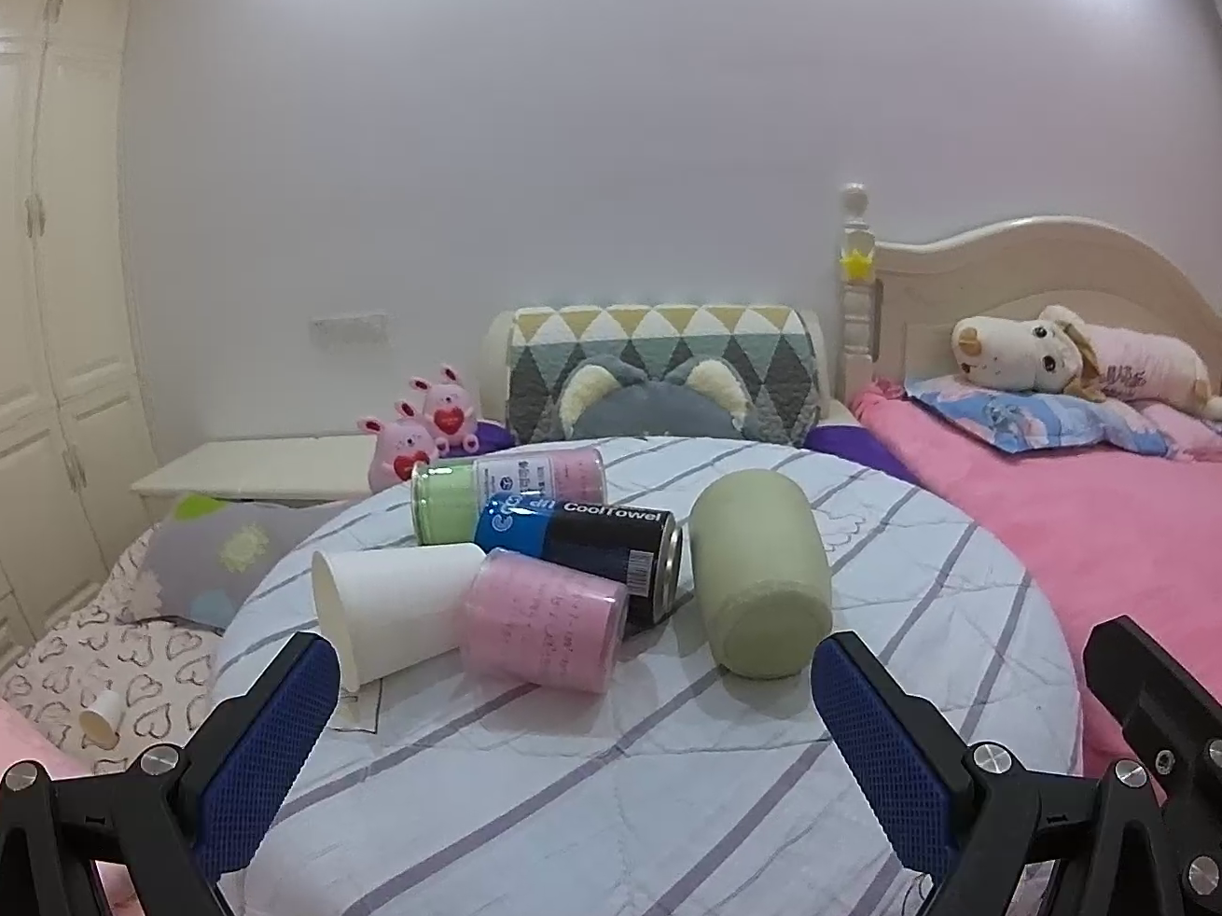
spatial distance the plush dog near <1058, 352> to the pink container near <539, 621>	53.3 inches
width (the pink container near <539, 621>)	2.8 inches
